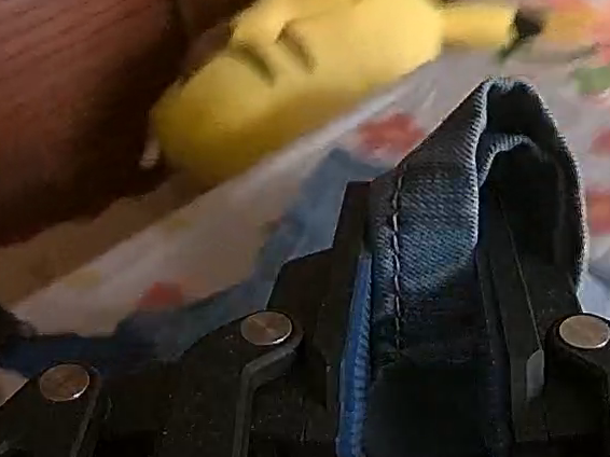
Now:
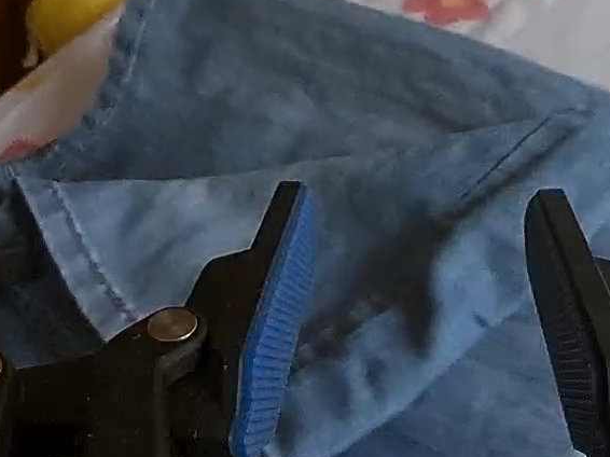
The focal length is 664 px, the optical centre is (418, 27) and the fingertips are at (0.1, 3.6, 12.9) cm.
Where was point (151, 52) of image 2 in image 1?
[320, 233]
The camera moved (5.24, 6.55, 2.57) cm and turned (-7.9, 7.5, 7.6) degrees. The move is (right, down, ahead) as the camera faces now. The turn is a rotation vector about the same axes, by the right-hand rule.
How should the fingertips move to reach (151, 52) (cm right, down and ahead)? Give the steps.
In image 1: (320, 233)
Lens distortion: too large to triangulate
Estimated depth ≈ 32.6 cm
Right of the camera ≈ -13.9 cm
Down from the camera ≈ 1.3 cm
Offset = (right, down, depth) - fingertips = (-13.9, 1.3, 32.6) - (0.1, 3.6, 12.9) = (-14.0, -2.3, 19.7) cm
Between the fingers? no
